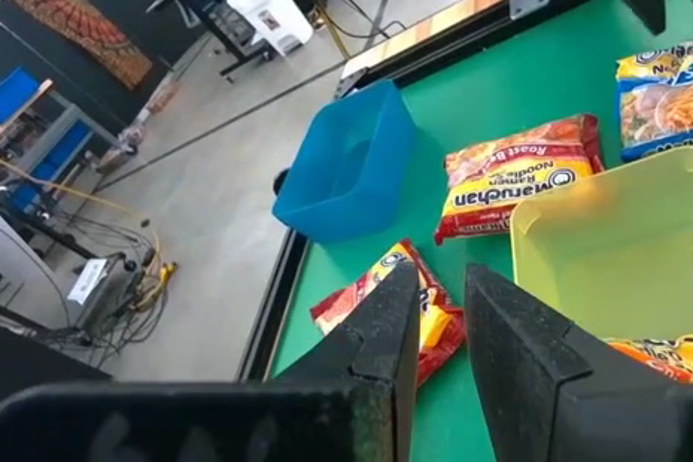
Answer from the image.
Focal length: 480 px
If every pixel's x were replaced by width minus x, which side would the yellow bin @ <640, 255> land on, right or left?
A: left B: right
A

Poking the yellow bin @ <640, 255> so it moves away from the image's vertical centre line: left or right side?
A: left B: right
A

